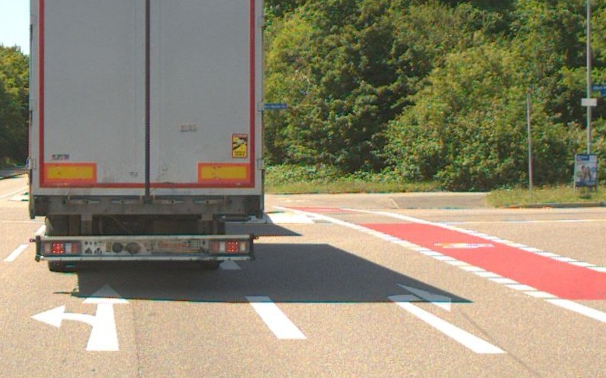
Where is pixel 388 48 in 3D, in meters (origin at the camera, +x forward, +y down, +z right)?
(50.75, -5.34, 3.37)

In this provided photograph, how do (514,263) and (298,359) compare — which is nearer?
(298,359)

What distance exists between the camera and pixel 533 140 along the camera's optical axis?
43.0 metres

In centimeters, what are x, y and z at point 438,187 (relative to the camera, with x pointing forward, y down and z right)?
(4380, -8, 459)

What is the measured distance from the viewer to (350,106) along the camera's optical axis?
164 ft

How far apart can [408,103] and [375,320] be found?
39196mm

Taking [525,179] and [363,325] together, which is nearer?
[363,325]

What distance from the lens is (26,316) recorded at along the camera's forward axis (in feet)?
37.9

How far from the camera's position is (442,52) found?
50.0 metres

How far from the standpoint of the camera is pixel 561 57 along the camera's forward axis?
4758 centimetres

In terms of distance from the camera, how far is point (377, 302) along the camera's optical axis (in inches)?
515

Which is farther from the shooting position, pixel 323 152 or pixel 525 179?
pixel 323 152

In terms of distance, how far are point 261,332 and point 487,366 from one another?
2.28 meters

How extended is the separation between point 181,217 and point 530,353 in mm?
5392

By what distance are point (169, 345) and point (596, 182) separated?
94.8ft

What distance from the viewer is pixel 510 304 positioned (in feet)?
42.8

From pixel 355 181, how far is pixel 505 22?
14.8m

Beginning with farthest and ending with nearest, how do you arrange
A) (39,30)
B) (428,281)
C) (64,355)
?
(428,281) > (39,30) > (64,355)

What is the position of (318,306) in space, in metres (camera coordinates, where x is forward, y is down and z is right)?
(12.73, 1.12, 0.15)

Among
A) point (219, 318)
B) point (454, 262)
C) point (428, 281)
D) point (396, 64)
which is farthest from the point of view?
point (396, 64)

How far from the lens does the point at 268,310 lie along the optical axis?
12.4 m

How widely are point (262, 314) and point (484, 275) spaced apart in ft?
14.9

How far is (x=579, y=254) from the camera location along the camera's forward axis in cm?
1879
